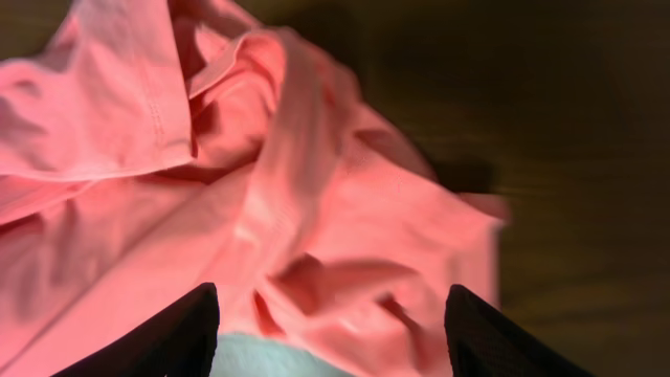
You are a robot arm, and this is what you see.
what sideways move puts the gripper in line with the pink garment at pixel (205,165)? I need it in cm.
6.7 cm to the left

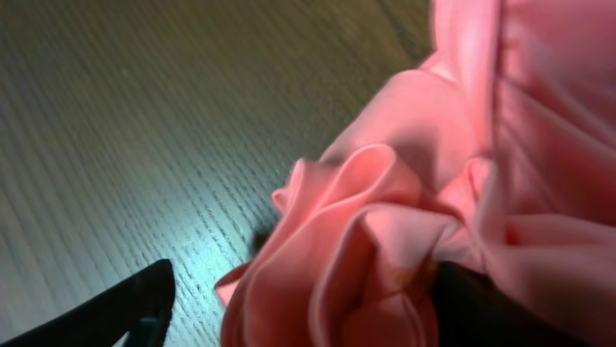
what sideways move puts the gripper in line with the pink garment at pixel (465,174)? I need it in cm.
4.3 cm to the right

